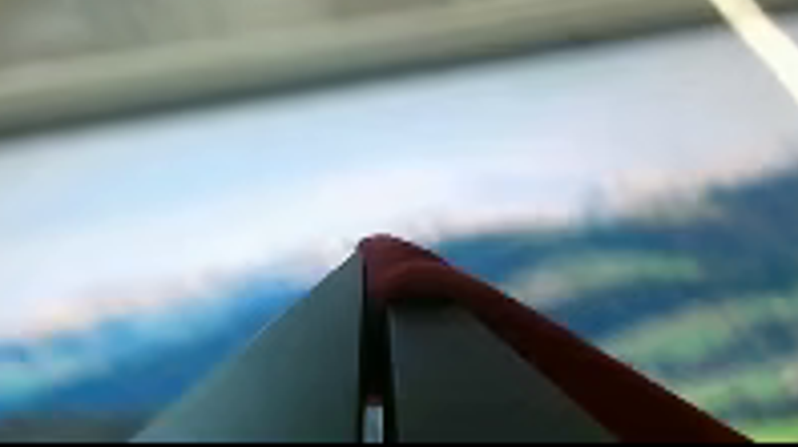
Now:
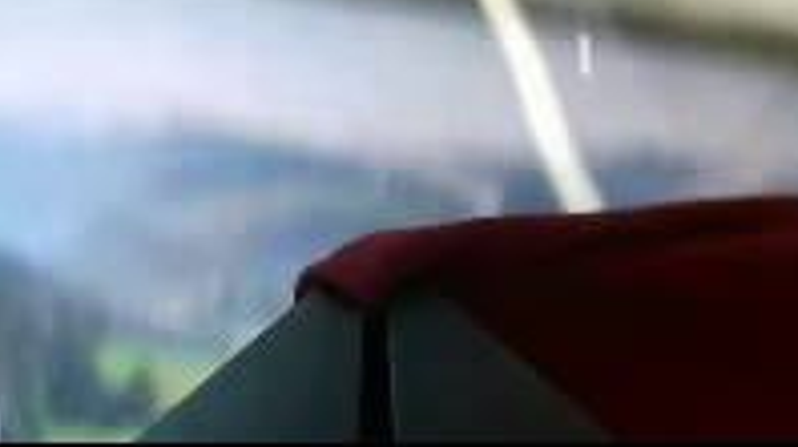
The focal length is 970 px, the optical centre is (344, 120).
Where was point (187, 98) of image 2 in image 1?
[393, 224]
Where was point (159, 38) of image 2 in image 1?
[353, 176]
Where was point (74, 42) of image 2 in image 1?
[278, 205]
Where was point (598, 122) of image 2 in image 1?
out of view
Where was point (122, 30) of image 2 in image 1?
[319, 179]
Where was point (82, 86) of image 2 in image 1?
[295, 244]
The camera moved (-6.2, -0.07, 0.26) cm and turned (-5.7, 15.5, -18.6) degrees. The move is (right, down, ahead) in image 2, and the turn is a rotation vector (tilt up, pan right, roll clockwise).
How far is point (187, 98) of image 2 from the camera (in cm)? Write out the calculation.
Match in image 1: (393, 224)
Lens distortion: small
Without the rotation = (393, 224) rotated by (5.7, -15.5, 18.6) degrees = (111, 97)
Shift in x = 111 - 187 = -76 px
Pixels from centre = 111 - 344 = -233 px
Depth = (focal length * move right - pixels from centre * move ahead) / shift = (970 * (-6.2) - (-233) * 0.26) / (-76) = (-6014 - (-60.58)) / (-76) = -5953.42 / (-76) = 78.3 cm
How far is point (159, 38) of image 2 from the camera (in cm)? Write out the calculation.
Match in image 1: (353, 176)
Lens distortion: small
Without the rotation = (353, 176) rotated by (5.7, -15.5, 18.6) degrees = (86, 37)
Shift in x = 86 - 159 = -73 px
Pixels from centre = 86 - 344 = -258 px
Depth = (focal length * move right - pixels from centre * move ahead) / shift = (970 * (-6.2) - (-258) * 0.26) / (-73) = (-6014 - (-67.08)) / (-73) = -5946.92 / (-73) = 81.5 cm
